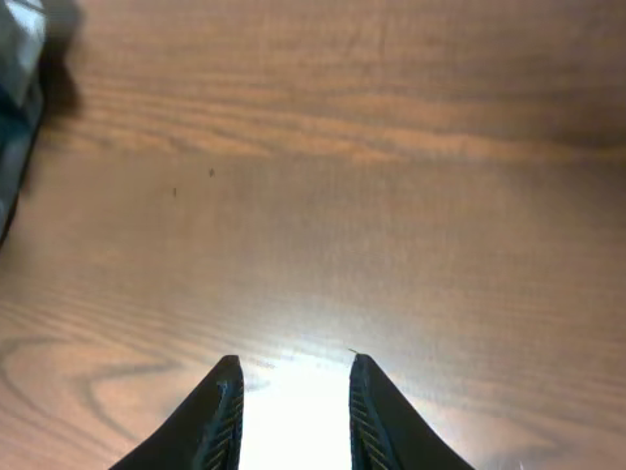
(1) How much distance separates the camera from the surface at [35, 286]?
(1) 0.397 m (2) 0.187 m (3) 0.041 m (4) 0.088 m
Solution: 1
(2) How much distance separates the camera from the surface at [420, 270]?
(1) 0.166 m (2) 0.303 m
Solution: 2
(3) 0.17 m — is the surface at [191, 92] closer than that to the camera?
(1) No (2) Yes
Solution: 1
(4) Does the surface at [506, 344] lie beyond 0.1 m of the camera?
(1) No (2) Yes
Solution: 2
